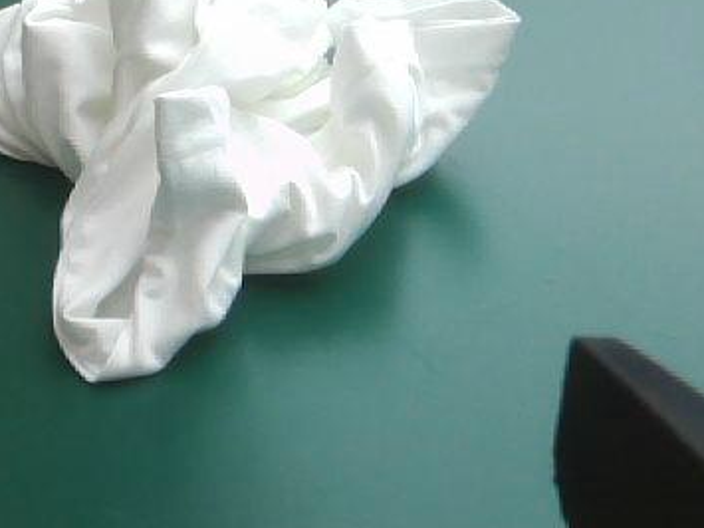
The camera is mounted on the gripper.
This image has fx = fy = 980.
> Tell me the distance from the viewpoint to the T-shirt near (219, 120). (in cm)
roughly 31.5 centimeters
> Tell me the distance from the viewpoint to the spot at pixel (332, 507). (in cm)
roughly 29.4 centimeters
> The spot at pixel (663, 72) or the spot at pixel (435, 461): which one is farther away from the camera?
the spot at pixel (663, 72)
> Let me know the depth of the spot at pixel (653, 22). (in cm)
roughly 56.2 centimeters
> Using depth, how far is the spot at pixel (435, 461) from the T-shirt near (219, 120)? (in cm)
roughly 12.5 centimeters
